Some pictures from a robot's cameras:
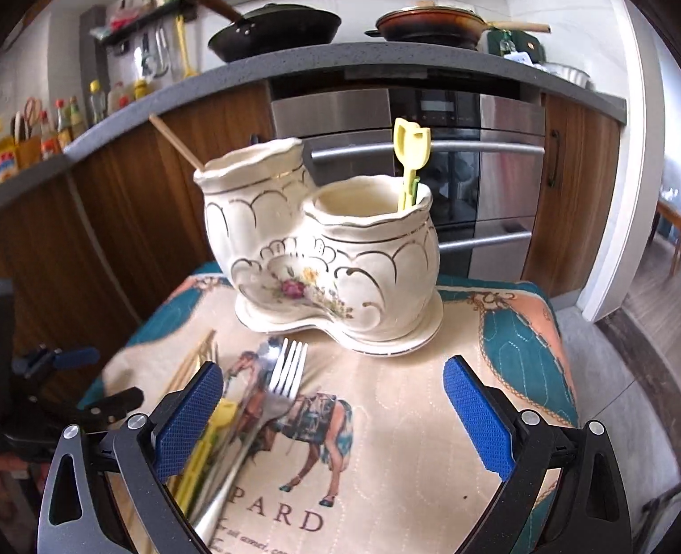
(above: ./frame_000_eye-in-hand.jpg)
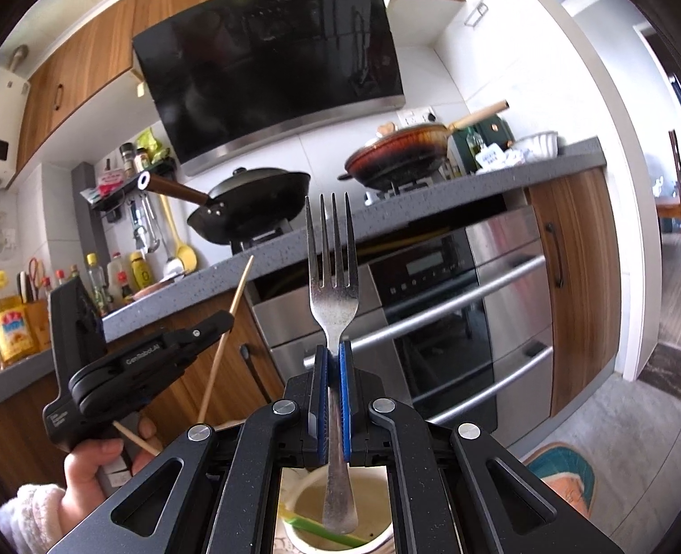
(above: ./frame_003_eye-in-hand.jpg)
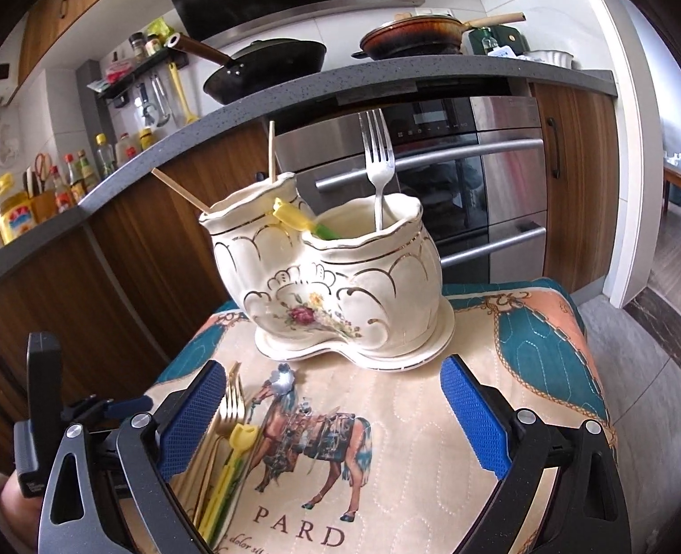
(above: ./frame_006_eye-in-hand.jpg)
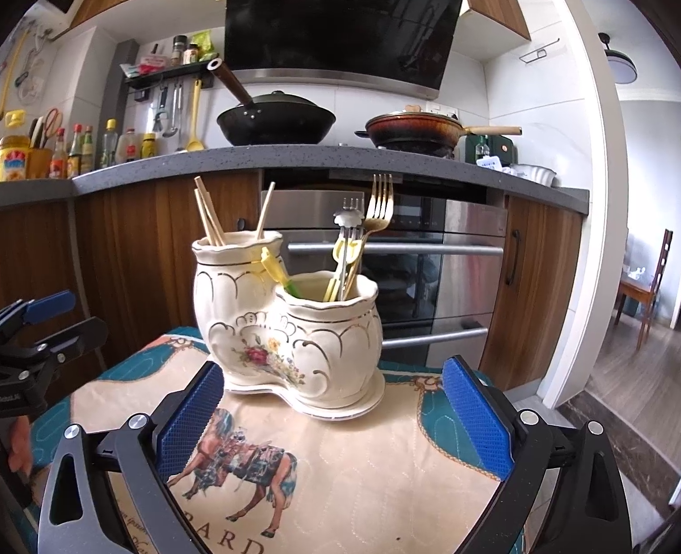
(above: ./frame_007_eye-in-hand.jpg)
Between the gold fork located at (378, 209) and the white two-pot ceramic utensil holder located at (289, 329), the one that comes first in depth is the white two-pot ceramic utensil holder.
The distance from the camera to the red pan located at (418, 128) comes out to 68.1 cm.
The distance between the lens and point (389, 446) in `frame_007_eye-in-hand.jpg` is 18.7 cm.
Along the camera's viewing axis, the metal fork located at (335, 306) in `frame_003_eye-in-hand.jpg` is 14.4 cm out.
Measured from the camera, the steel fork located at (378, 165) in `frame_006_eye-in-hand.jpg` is 19.3 cm away.
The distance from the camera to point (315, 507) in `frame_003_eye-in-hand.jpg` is 13.2 cm.
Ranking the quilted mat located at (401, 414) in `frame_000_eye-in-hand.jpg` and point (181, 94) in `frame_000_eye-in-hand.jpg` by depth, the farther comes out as point (181, 94) in `frame_000_eye-in-hand.jpg`.
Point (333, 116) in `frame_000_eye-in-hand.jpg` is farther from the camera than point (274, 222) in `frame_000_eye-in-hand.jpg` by 24.0 cm.
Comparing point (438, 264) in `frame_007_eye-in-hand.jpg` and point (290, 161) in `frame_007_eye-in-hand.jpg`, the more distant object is point (438, 264) in `frame_007_eye-in-hand.jpg`.
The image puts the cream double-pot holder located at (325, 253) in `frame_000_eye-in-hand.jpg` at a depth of 15.8 cm.
